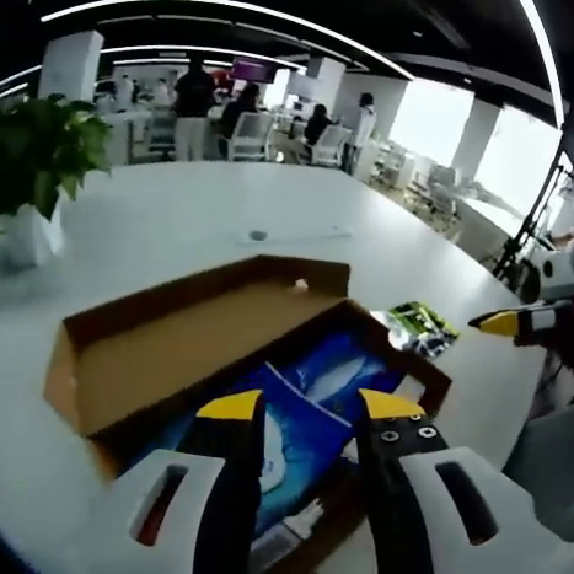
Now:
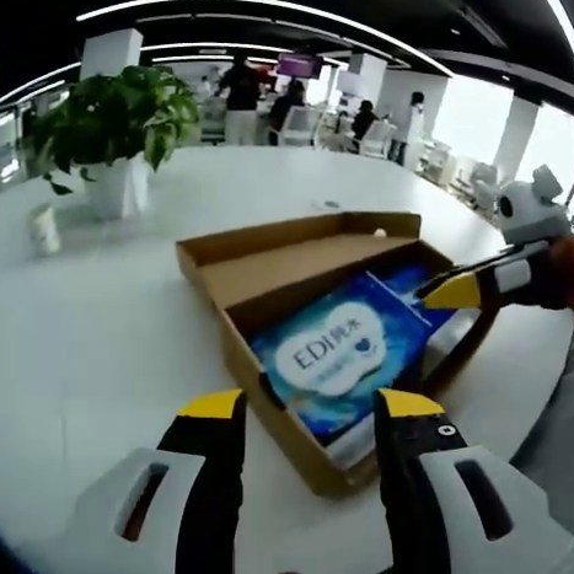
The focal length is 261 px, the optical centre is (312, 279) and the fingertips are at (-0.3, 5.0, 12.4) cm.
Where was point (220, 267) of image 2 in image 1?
[106, 348]
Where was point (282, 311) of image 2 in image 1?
[162, 420]
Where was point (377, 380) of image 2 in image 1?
[282, 496]
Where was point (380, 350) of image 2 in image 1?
[279, 466]
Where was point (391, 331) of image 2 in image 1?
[294, 440]
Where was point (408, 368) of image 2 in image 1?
[318, 480]
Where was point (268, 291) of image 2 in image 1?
[146, 407]
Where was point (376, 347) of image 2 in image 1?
[273, 463]
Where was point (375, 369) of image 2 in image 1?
[275, 486]
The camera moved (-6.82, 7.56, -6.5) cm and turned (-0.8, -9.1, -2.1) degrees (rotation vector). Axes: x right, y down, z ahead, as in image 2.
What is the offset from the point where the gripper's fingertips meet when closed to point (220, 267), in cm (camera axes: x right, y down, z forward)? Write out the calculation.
In image 1: (106, 348)
Lens distortion: too large to triangulate
Estimated depth ≈ 30.6 cm
Right of the camera ≈ -11.3 cm
Down from the camera ≈ -1.4 cm
From the fingertips = (right, down, depth) - fingertips = (-11.3, -1.4, 30.6) - (-0.3, 5.0, 12.4) = (-11.0, -6.4, 18.2) cm
Between the fingers? no
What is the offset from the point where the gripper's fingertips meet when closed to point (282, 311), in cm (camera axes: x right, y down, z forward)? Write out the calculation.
In image 1: (162, 420)
Lens distortion: too large to triangulate
Estimated depth ≈ 23.9 cm
Right of the camera = (x - centre x) · depth / focal length = (282 - 312) · 23.9 / 261 = -2.7 cm
Down from the camera = (y - centre y) · depth / focal length = (311 - 279) · 23.9 / 261 = 2.9 cm
From the fingertips = (right, down, depth) - fingertips = (-2.7, 2.9, 23.9) - (-0.3, 5.0, 12.4) = (-2.4, -2.1, 11.5) cm
Between the fingers? no
